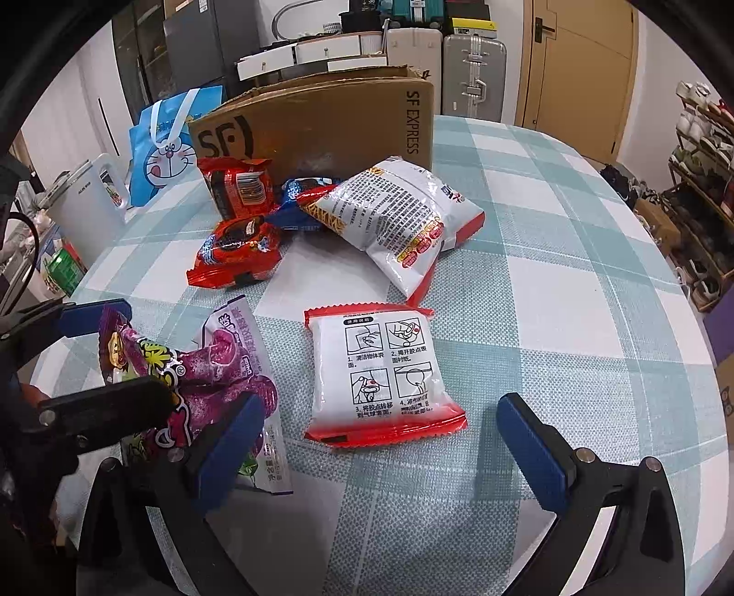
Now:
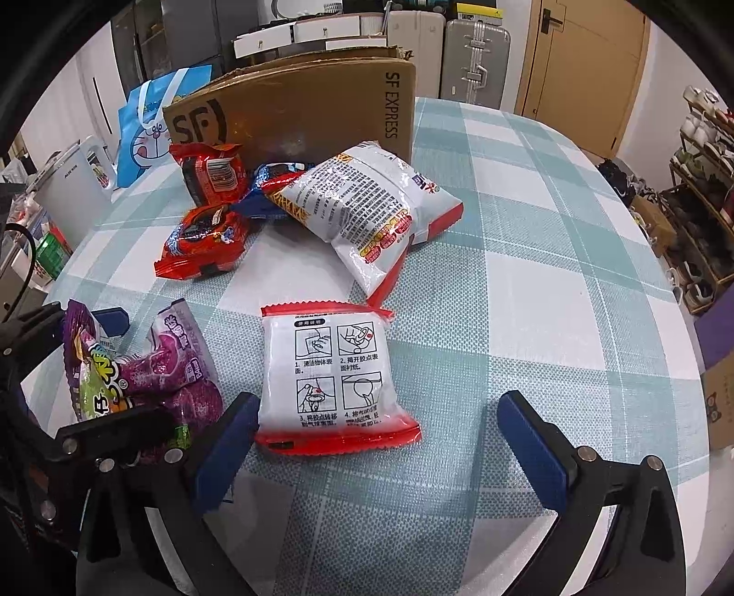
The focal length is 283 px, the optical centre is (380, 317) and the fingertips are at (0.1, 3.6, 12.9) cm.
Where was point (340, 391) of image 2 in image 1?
[394, 381]
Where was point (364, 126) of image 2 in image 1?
[387, 142]
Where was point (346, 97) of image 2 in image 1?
[370, 115]
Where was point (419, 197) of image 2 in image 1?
[448, 206]
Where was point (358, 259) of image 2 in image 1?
[396, 264]
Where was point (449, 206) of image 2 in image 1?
[473, 215]
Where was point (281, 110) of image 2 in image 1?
[308, 127]
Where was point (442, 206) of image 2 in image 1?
[468, 214]
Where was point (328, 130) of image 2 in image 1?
[353, 147]
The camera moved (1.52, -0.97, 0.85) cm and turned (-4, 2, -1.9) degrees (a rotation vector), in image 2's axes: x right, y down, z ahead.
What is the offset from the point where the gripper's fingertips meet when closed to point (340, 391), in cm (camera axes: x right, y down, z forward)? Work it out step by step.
Same point in image 1: (394, 381)
Lens distortion: small
Corrected for the turn = (394, 381) rotated by (4, -2, 1.9) degrees = (382, 361)
Shift in x = 382 - 340 = 42 px
Pixels from centre = 382 - 380 = 2 px
Depth = (focal length × move right - pixels from centre × move ahead) / shift = (283 × 1.52 - 2 × 0.85) / 42 = (430.16 - 1.7) / 42 = 428.46 / 42 = 10.2 cm
Right of the camera = (x - centre x) × depth / focal length = (340 - 380) × 10.2 / 283 = -1.4 cm
Down from the camera = (y - centre y) × depth / focal length = (391 - 317) × 10.2 / 283 = 2.7 cm
Offset = (right, down, depth) - fingertips = (-1.4, 2.7, 10.2) - (0.1, 3.6, 12.9) = (-1.5, -0.9, -2.7) cm
Between the fingers? maybe
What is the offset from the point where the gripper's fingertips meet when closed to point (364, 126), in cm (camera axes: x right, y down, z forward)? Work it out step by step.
Same point in image 1: (387, 142)
Lens distortion: too large to triangulate
Estimated depth ≈ 16.9 cm
Right of the camera ≈ -1.2 cm
Down from the camera ≈ -13.8 cm
Offset = (right, down, depth) - fingertips = (-1.2, -13.8, 16.9) - (0.1, 3.6, 12.9) = (-1.3, -17.4, 4.0) cm
Between the fingers? no
